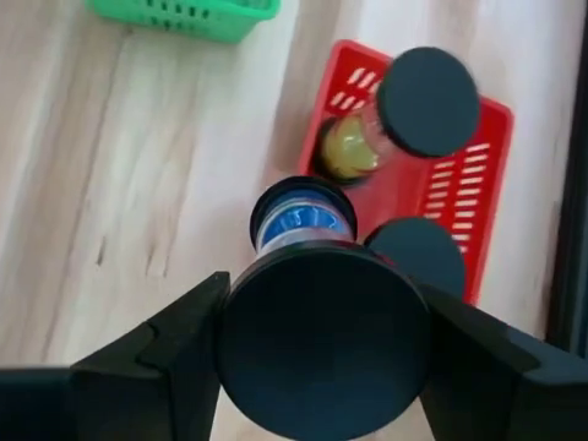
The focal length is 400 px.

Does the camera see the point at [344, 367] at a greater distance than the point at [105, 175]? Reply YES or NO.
NO.
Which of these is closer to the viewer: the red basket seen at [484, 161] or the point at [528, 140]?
Between the point at [528, 140] and the red basket seen at [484, 161], the nearer to the camera turns out to be the red basket seen at [484, 161].
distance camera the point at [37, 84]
The estimated depth of the point at [37, 84] from the camera is 21.7 centimeters.
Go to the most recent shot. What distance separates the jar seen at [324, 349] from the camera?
The jar seen at [324, 349] sits 8.2 centimeters from the camera.
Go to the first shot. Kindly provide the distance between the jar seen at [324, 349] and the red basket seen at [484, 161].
The distance from the jar seen at [324, 349] to the red basket seen at [484, 161] is 19.6 centimeters.
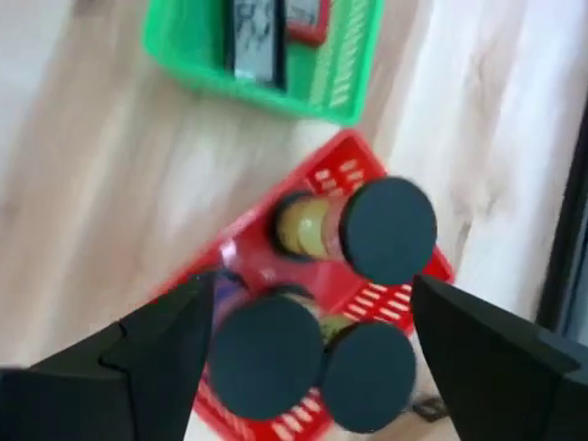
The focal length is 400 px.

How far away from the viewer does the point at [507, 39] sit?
The distance between the lens and the point at [507, 39] is 33.6 centimeters.
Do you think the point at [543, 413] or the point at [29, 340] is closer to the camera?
Looking at the point at [543, 413] and the point at [29, 340], the camera sits closer to the point at [543, 413].
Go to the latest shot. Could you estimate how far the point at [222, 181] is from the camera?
The picture puts the point at [222, 181] at a depth of 24.2 centimeters.
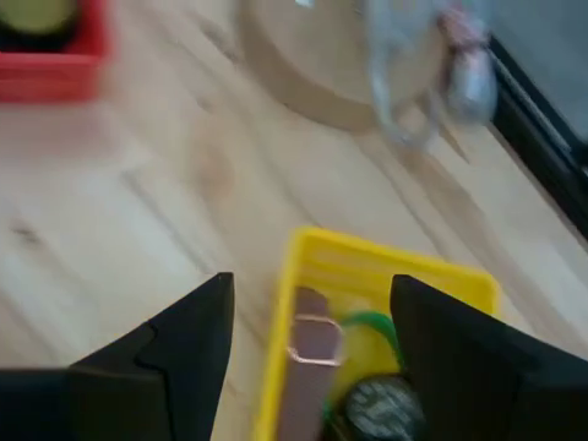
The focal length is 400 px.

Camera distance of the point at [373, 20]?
The depth of the point at [373, 20] is 23.2 centimeters.
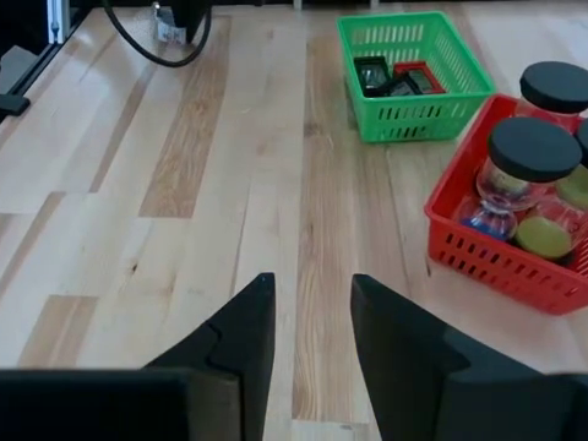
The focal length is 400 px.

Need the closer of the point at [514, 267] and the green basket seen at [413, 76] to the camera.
Of the point at [514, 267] and the green basket seen at [413, 76], the shallower in depth is the point at [514, 267].
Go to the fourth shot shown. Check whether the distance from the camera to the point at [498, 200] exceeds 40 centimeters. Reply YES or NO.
NO.
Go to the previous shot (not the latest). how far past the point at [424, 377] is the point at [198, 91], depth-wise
The offset in depth of the point at [198, 91] relative to the point at [424, 377] is 15.0 centimeters.
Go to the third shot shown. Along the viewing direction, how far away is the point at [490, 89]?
The camera sees the point at [490, 89] at a depth of 28.5 centimeters.
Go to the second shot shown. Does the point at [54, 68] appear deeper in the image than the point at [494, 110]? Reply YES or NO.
NO.
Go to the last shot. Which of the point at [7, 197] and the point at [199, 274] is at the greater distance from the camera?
Seen from the camera, of the point at [7, 197] and the point at [199, 274] the further one is the point at [7, 197].
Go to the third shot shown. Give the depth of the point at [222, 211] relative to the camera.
The point at [222, 211] has a depth from the camera of 22.5 centimeters.
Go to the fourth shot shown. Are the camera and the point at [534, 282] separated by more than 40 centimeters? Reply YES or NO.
NO.
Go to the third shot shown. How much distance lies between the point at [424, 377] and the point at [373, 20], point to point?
Between the point at [424, 377] and the point at [373, 20], the distance is 20.9 centimeters.
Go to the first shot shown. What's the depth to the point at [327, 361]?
By my estimate, the point at [327, 361] is 8.3 centimeters from the camera.
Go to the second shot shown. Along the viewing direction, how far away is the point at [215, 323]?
The point at [215, 323] lies at roughly 14.3 centimeters from the camera.
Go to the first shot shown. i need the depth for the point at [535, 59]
The point at [535, 59] sits 31.0 centimeters from the camera.
